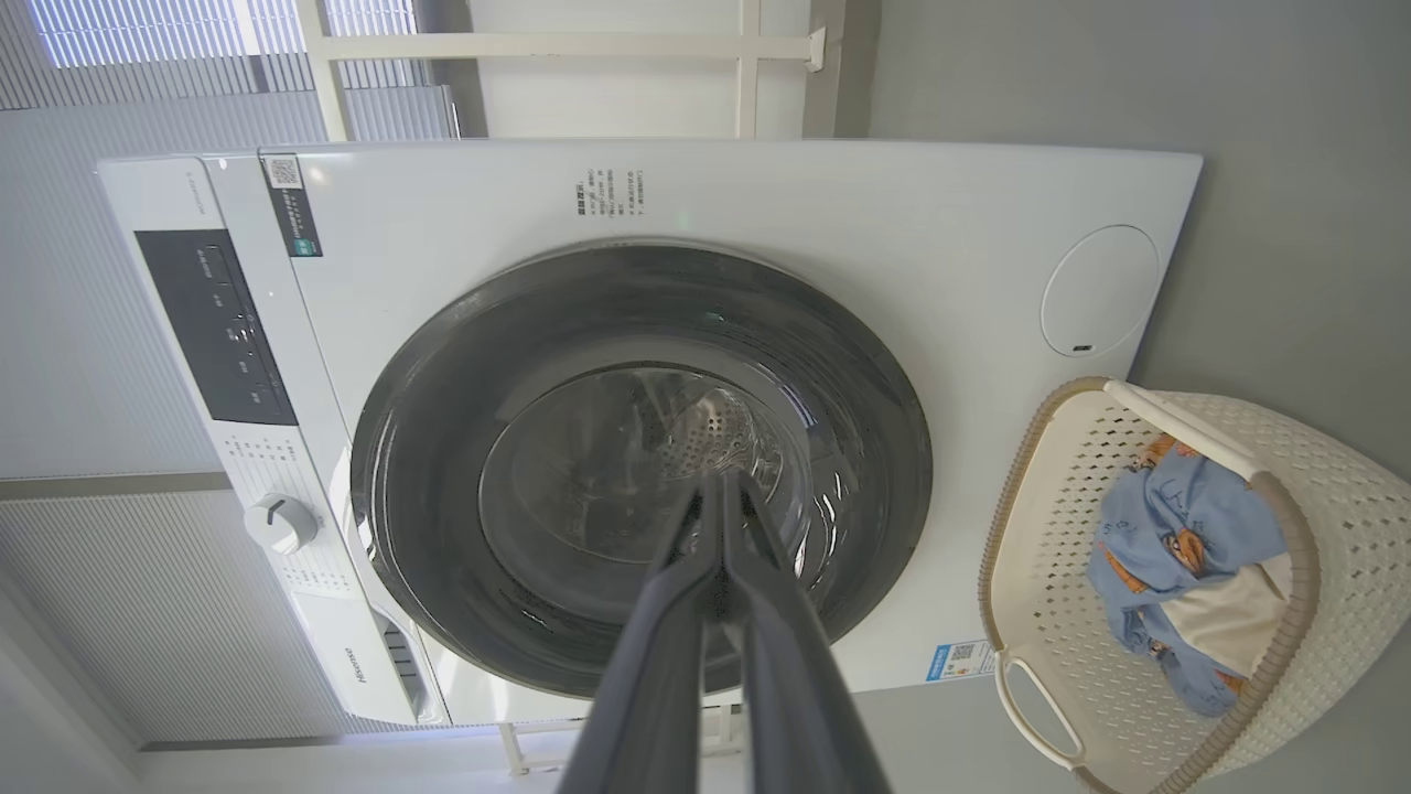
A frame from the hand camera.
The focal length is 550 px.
<question>Find a knob. Give the pixel, then the depth in centimetres. (Use "n/a" if it's out of view.)</question>
<answer><281, 522>, 43.3 centimeters</answer>
